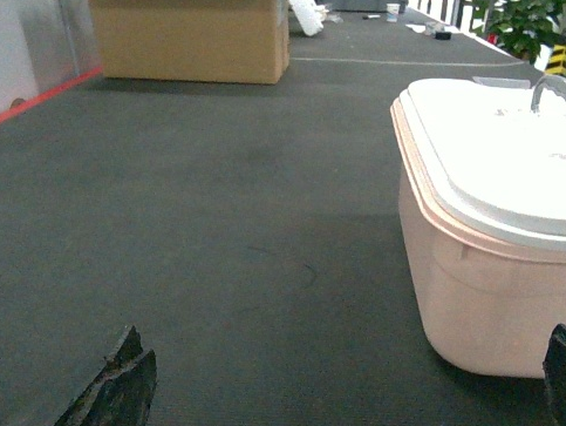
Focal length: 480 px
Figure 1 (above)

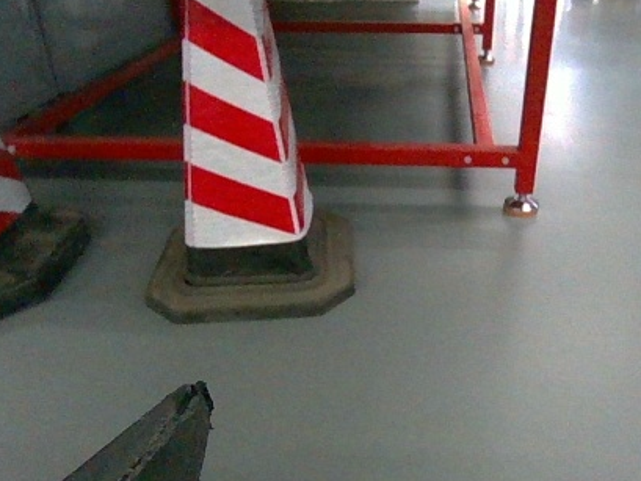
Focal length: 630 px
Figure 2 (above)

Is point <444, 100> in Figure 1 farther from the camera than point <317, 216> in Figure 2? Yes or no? no
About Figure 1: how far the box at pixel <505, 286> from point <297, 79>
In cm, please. about 108.2 cm
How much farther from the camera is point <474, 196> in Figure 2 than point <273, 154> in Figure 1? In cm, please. 65.8 cm
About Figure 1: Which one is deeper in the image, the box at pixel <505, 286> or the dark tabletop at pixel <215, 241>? the dark tabletop
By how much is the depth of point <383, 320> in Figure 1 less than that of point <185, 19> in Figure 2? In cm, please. 55.8 cm
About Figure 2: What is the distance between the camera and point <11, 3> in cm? about 176.6 cm
